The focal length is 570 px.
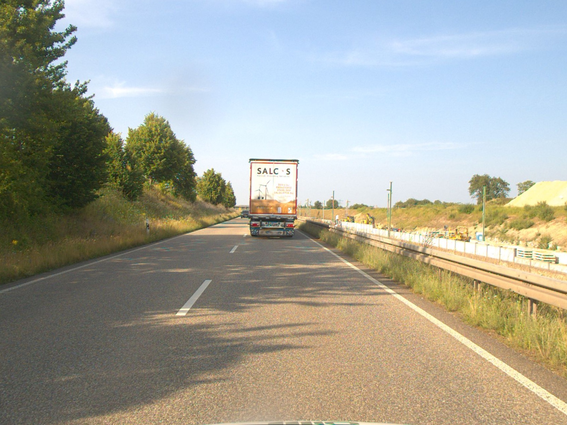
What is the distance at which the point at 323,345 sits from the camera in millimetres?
6578

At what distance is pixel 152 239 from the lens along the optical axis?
2636cm

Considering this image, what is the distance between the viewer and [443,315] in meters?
8.54

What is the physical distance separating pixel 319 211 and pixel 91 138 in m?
19.1

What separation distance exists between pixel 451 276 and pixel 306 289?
2.76m

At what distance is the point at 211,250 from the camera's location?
21439mm

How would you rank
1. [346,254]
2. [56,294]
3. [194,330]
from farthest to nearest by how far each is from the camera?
[346,254] → [56,294] → [194,330]

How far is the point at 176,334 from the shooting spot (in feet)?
22.9

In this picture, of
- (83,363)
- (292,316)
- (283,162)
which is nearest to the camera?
(83,363)

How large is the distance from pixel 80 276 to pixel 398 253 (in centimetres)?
791

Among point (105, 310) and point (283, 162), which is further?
point (283, 162)

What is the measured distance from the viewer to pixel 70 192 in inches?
1094

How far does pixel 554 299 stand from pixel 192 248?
56.2 feet

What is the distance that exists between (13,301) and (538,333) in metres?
7.95

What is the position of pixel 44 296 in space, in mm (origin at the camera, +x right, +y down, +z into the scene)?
(-4174, 1408, 9990)

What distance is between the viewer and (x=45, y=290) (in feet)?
35.4

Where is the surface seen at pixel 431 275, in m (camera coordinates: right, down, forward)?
(2.90, 1.18, 11.22)

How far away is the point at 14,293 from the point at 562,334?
29.3 feet

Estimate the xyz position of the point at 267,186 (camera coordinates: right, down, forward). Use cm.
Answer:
(-82, -125, 2937)

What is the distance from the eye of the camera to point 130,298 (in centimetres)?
991

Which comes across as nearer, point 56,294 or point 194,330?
point 194,330

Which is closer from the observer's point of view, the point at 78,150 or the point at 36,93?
the point at 36,93

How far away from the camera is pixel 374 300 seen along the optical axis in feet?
32.1
